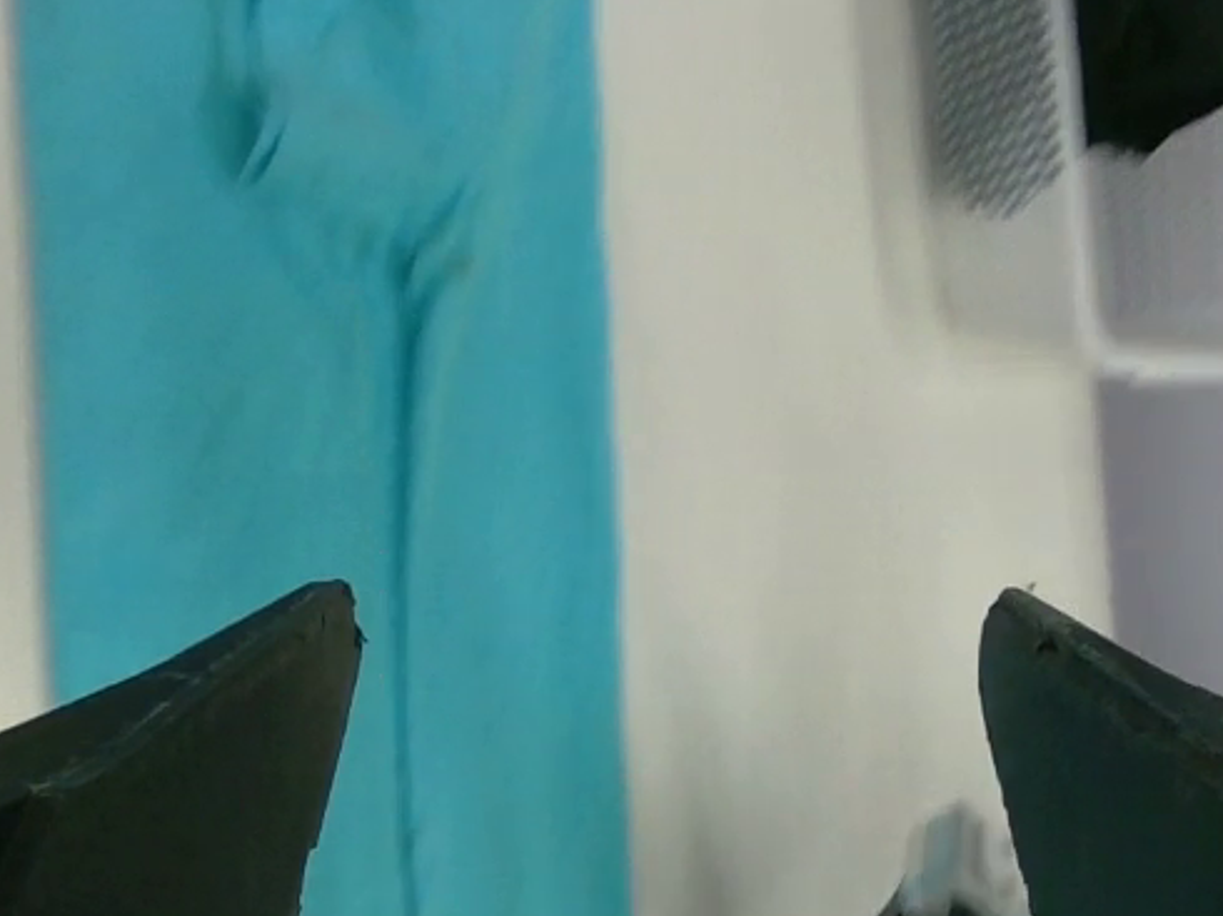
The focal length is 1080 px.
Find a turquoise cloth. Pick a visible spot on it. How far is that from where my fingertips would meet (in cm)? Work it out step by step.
Where the fingertips would meet: pixel (657, 614), depth ≈ 14.9 cm
Turquoise cloth: pixel (310, 36), depth ≈ 37.0 cm
Forward = object depth - fingertip depth = 37.0 - 14.9 = 22.1 cm
Right of the fingertips ≈ -11.9 cm
Down from the fingertips ≈ -17.0 cm
Straight-line distance = sqrt(forward^2 + right^2 + down^2) = sqrt(22.1^2 + (-11.9)^2 + (-17.0)^2) = 30.3 cm
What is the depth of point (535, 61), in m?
0.44
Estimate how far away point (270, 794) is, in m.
0.12
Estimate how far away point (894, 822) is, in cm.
58.8
